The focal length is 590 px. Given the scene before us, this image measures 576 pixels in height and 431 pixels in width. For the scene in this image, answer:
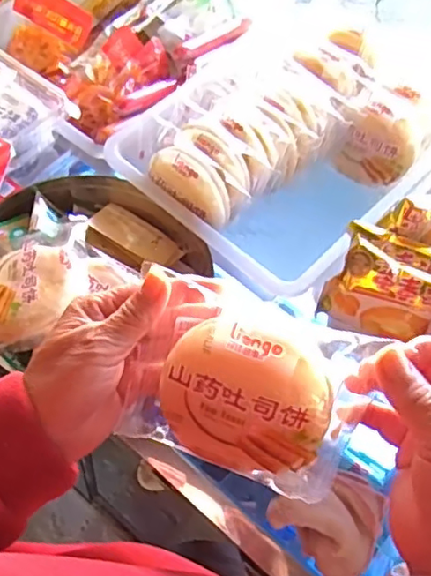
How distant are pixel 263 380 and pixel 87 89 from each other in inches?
17.63

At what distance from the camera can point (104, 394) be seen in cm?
30.1

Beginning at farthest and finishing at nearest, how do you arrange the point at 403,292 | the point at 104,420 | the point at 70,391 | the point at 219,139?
the point at 219,139 → the point at 403,292 → the point at 104,420 → the point at 70,391

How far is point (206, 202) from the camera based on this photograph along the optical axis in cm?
55.4

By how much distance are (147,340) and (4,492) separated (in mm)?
116

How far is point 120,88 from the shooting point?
64.2 cm

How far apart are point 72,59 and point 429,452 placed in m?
0.59

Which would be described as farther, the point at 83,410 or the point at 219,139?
the point at 219,139

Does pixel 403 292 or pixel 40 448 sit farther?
pixel 403 292

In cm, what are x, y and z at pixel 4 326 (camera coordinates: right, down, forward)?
(-16.2, 3.0, 43.3)

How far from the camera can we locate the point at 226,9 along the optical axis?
770 millimetres

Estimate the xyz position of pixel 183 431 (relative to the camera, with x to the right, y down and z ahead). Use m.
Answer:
(-0.019, 0.084, 0.335)

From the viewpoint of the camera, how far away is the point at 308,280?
0.54 meters

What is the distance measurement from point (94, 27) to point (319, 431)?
1.970 feet

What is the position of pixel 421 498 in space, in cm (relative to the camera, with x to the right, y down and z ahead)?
(9.5, 10.0, 28.4)

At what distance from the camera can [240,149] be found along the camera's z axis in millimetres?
573

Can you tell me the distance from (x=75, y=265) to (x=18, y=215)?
0.399 ft

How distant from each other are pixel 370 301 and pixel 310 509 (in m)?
0.17

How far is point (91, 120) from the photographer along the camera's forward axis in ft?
2.10

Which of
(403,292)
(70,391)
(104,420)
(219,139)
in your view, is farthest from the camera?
(219,139)

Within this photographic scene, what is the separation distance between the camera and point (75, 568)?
228 mm

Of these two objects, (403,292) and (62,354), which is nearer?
(62,354)

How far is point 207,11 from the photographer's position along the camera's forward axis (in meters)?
0.74
